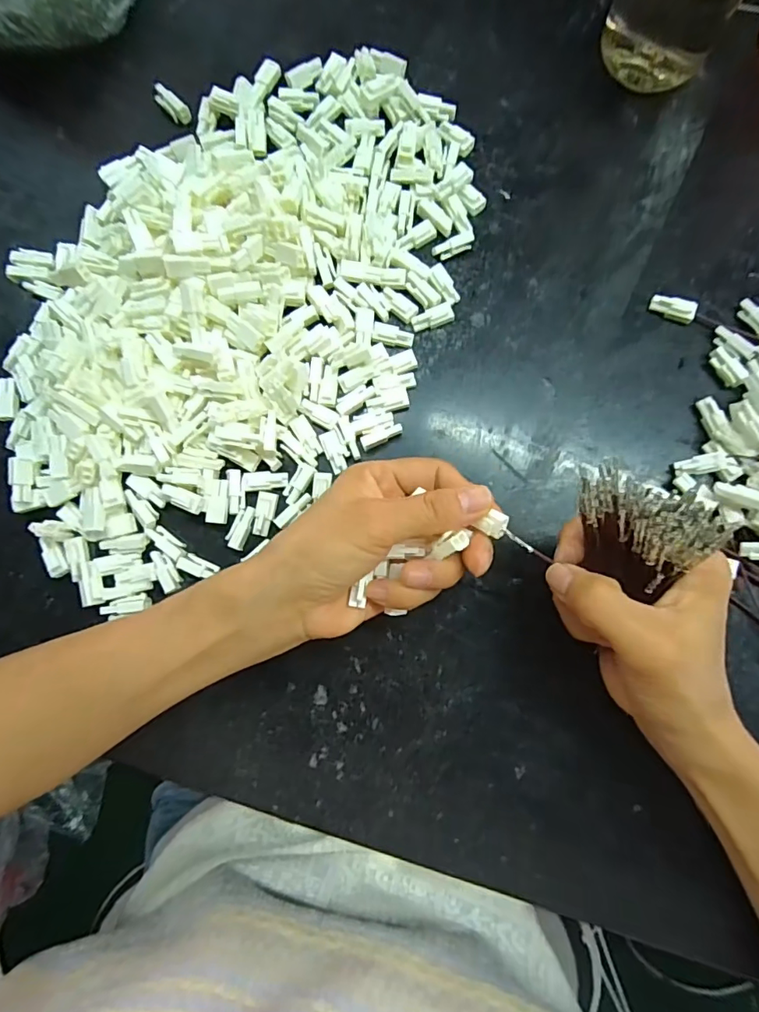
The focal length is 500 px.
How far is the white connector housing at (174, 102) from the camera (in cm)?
31.8
